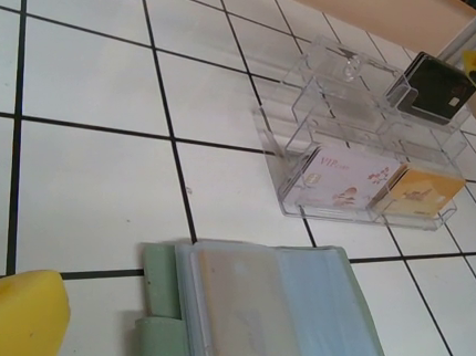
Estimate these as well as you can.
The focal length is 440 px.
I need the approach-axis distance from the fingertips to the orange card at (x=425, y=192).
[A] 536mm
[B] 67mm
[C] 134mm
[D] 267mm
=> [D]
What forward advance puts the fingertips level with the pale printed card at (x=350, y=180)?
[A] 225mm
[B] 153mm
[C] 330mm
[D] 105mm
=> [A]
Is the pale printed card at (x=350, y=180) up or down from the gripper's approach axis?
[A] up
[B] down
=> [B]
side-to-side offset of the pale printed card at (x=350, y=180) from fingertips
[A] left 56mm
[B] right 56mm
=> [B]
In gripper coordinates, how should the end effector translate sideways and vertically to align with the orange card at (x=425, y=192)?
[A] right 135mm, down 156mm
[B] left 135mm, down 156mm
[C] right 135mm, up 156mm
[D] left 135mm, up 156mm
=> [A]
